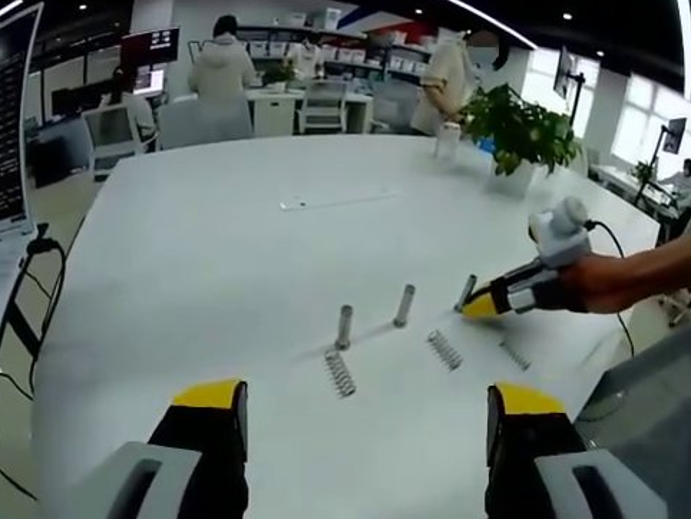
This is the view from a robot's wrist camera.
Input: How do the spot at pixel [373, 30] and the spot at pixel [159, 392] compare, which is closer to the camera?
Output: spot at pixel [159, 392]
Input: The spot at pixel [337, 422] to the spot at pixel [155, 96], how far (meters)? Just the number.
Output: 3.42
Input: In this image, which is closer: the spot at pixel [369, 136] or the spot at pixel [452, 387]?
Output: spot at pixel [452, 387]
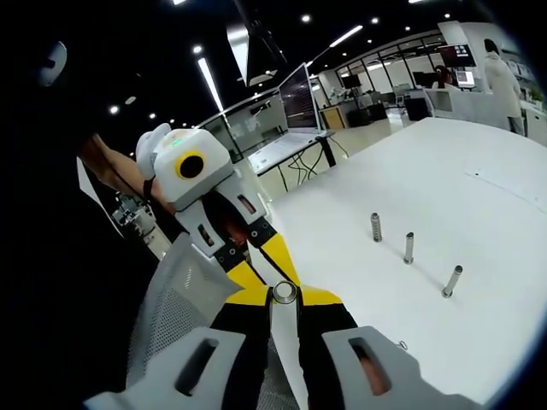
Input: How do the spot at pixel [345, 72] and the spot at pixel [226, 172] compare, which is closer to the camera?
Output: spot at pixel [226, 172]
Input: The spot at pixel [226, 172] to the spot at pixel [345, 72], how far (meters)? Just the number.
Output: 6.69
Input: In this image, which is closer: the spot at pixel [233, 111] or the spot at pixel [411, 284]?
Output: spot at pixel [411, 284]
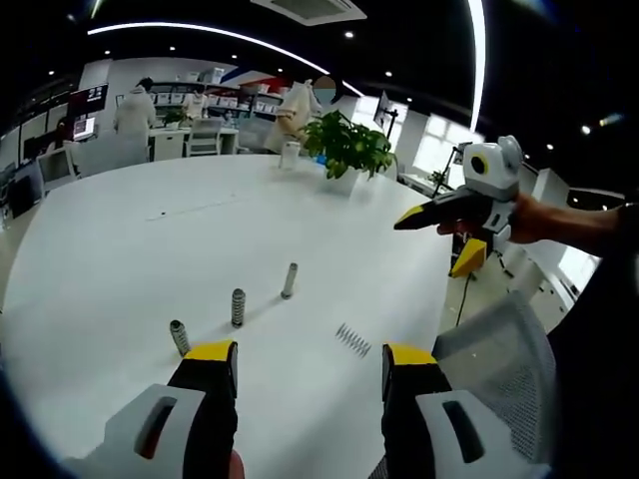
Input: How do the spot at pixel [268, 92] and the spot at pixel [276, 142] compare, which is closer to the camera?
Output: spot at pixel [276, 142]
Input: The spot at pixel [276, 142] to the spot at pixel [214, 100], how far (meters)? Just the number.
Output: 4.39
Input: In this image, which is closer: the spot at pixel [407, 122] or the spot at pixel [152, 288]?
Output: spot at pixel [152, 288]
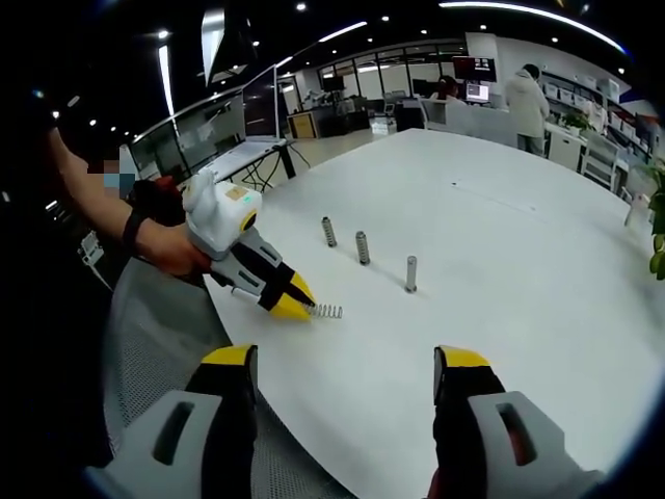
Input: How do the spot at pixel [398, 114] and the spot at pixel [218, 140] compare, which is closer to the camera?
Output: spot at pixel [398, 114]
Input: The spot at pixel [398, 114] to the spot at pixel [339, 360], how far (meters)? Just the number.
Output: 4.98
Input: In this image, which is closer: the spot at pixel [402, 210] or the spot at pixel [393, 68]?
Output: spot at pixel [402, 210]
